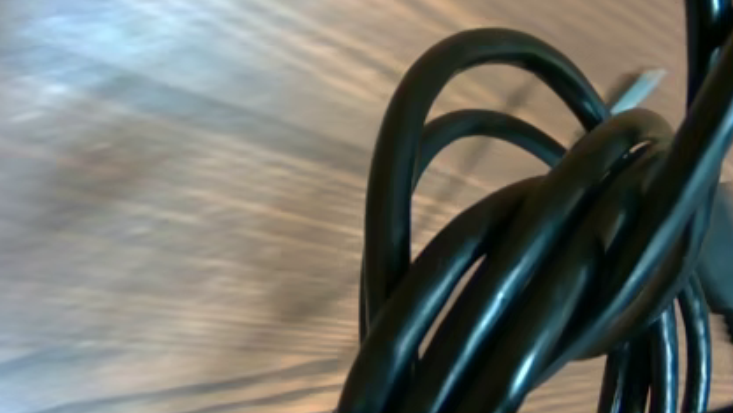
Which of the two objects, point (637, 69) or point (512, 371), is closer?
point (512, 371)

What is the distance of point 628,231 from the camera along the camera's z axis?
0.248 ft

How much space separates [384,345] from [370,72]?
0.581 feet

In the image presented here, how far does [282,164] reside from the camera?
0.218m

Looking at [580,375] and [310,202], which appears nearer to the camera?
[310,202]

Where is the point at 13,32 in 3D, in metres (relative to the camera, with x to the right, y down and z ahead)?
(-0.098, -0.048, 0.167)

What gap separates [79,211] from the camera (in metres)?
0.182

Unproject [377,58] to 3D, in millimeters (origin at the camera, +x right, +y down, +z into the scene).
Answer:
(5, -59, 234)

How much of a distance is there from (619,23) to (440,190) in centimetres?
15.3

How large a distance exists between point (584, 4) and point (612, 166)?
253 mm

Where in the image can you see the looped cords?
[537,285]

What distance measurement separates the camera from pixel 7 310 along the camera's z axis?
0.175 metres

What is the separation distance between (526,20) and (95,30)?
0.623ft

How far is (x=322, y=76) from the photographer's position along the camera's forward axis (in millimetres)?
222

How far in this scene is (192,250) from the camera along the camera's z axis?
20.4cm

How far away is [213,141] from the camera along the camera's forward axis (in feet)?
0.665

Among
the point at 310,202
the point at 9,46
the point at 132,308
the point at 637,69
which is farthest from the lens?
the point at 637,69

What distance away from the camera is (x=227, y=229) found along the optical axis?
0.688ft
